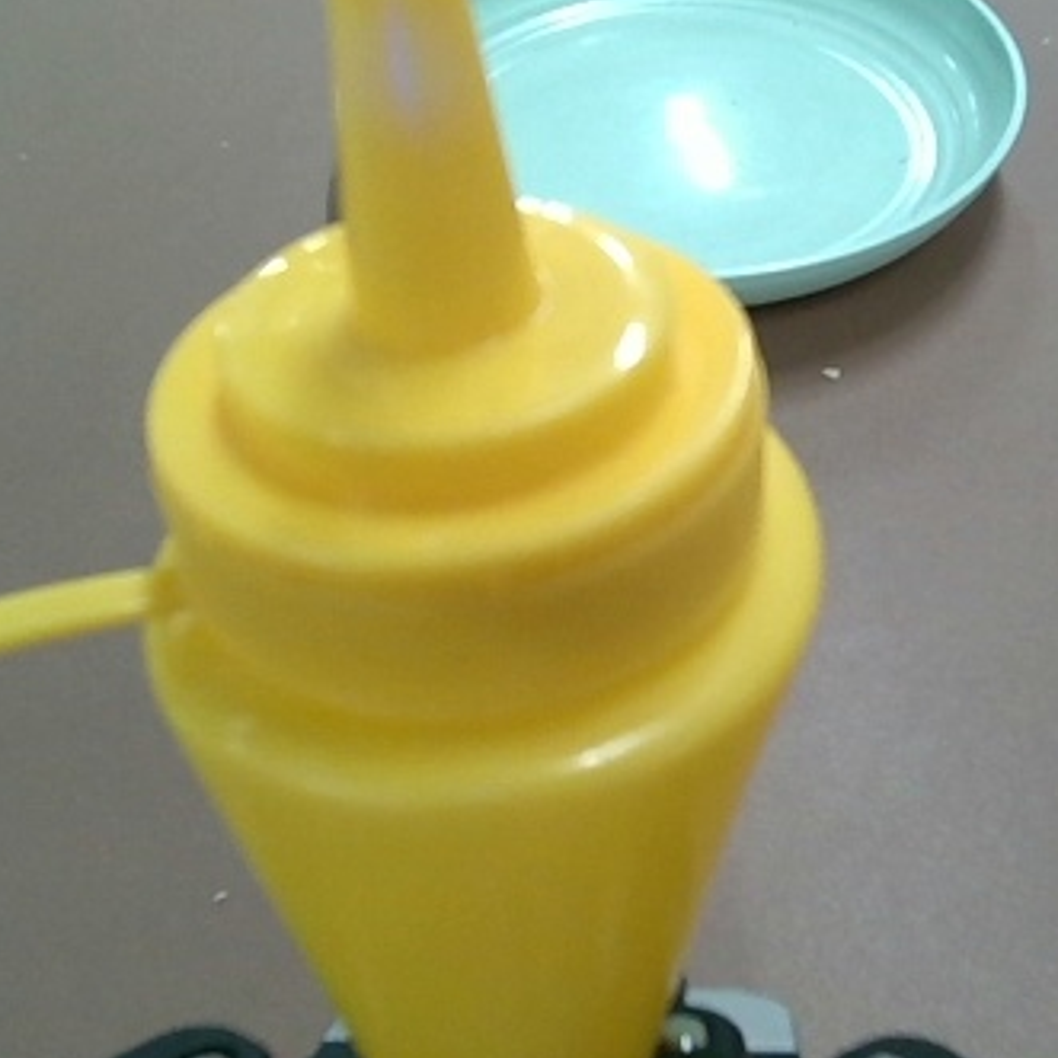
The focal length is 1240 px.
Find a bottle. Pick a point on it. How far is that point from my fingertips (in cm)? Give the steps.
Where the fingertips would meet: at (591, 944), depth ≈ 16.4 cm
Bottle: at (484, 682), depth ≈ 6.8 cm
Forward = object depth - fingertip depth = 6.8 - 16.4 = -9.6 cm
Right of the fingertips ≈ 0.0 cm
Down from the fingertips ≈ -4.9 cm
Total distance = sqrt(forward^2 + right^2 + down^2) = sqrt((-9.6)^2 + 0.0^2 + (-4.9)^2) = 10.8 cm
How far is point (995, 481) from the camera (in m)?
0.286
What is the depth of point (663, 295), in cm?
7.6
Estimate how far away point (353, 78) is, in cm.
6.6
